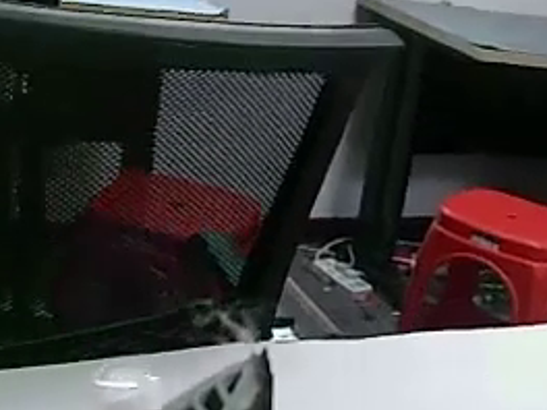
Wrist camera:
How far off is the surface at (347, 112) from whoever took this picture? 25.6 inches.
How far off is the surface at (523, 340) from whoever took this picture? 25.9 inches.
How far off is the surface at (183, 50) from whoever took this picture? 22.3 inches.
How far off is the surface at (191, 201) from whoever took this picture? 26.9 inches.
How far off is the surface at (475, 104) from whoever took this picture? 102.4 inches.
How far off is the surface at (270, 1) from whoever took this picture? 94.2 inches.
What distance is the surface at (67, 214) from the camera at? 26.1 inches.
Find the distance between the surface at (475, 104) and the surface at (270, 1). 26.0 inches.
